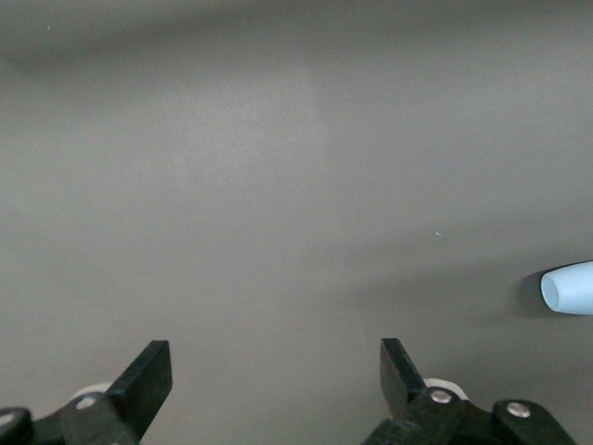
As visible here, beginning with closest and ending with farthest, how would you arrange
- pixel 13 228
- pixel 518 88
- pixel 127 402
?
pixel 127 402 < pixel 518 88 < pixel 13 228

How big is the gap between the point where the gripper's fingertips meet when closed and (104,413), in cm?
7.7

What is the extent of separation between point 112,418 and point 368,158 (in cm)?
46.0

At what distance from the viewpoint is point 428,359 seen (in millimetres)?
546

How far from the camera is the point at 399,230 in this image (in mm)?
521

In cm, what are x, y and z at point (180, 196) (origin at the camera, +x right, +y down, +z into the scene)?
(-17.6, -4.5, 52.8)

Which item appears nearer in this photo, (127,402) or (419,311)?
(127,402)

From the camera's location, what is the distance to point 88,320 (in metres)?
0.562

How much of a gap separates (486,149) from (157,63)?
47.8cm

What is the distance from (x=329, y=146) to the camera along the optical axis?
50.9 cm

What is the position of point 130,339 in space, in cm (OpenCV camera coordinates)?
(-26.8, 17.9, 56.4)

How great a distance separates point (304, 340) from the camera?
0.551 meters

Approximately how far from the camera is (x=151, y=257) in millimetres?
543

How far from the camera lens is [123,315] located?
559 millimetres

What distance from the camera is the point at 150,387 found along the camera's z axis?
13.2cm

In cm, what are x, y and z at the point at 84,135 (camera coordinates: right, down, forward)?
(-31.5, -13.3, 52.2)

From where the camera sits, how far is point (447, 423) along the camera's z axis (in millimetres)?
94

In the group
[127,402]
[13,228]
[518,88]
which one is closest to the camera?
[127,402]

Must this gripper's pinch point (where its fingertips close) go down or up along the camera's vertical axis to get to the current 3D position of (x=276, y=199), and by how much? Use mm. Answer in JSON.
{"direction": "up", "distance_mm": 101}

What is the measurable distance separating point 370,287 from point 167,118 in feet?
1.264

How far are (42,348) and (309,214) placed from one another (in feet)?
1.576

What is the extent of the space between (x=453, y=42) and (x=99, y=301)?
64.2 centimetres

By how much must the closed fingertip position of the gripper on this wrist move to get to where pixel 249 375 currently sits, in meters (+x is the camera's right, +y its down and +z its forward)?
(-0.068, 0.171, 0.399)

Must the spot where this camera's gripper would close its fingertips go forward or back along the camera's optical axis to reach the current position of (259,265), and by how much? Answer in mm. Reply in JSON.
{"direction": "forward", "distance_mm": 373}

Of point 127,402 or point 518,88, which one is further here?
point 518,88

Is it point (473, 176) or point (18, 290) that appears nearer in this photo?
point (473, 176)

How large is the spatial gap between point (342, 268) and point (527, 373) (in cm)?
32.7
